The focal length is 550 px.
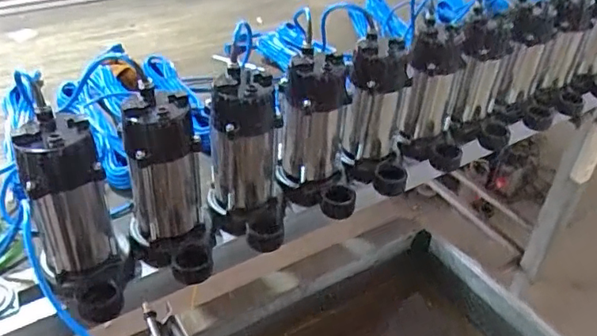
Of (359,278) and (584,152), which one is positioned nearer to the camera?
(359,278)

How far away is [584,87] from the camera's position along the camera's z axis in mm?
1312

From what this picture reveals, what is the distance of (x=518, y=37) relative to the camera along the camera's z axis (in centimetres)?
104.5

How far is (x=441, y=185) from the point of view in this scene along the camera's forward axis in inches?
87.02

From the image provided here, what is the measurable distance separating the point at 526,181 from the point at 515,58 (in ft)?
4.82

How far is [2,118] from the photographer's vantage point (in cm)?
110.4

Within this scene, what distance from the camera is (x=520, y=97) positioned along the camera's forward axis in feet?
3.93

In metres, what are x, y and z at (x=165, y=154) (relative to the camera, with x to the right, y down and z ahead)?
(-0.173, -0.018, 0.716)

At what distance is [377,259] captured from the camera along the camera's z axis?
0.85m

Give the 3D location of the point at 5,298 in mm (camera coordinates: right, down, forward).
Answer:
(-396, 176, 742)

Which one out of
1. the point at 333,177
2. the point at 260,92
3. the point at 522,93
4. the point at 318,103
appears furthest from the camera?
the point at 522,93

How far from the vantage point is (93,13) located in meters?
1.54

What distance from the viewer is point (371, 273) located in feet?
2.99

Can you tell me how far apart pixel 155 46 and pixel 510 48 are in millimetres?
892

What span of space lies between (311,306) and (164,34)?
3.029ft

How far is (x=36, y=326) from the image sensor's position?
27.98 inches

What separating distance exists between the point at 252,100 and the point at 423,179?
1.444 feet

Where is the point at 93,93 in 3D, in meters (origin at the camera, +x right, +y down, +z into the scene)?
(-0.417, -0.152, 1.114)

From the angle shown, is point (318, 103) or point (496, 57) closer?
point (318, 103)

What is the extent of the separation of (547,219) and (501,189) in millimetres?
533

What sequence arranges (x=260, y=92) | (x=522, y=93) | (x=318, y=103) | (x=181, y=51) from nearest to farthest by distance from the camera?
(x=260, y=92) → (x=318, y=103) → (x=522, y=93) → (x=181, y=51)

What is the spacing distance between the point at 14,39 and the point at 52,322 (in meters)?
0.97

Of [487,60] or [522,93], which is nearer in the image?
[487,60]
